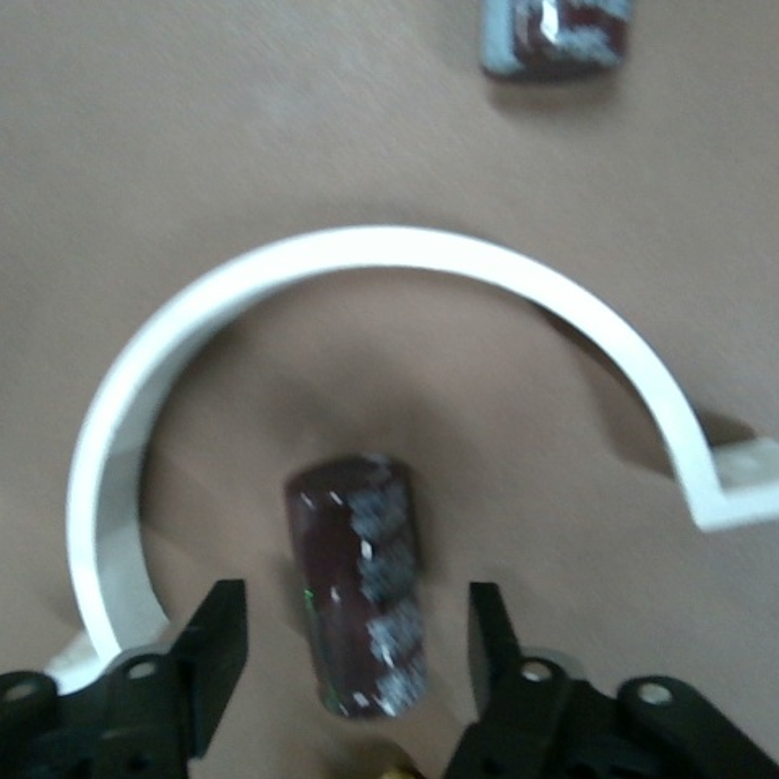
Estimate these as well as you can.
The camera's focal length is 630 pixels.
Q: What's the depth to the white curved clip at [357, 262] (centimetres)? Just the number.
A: 14
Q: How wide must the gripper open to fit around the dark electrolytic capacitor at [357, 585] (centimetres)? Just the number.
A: 3
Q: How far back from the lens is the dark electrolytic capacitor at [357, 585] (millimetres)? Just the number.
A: 150
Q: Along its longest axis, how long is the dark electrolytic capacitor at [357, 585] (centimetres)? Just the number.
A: 7
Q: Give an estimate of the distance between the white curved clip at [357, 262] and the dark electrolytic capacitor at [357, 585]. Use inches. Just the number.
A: 3
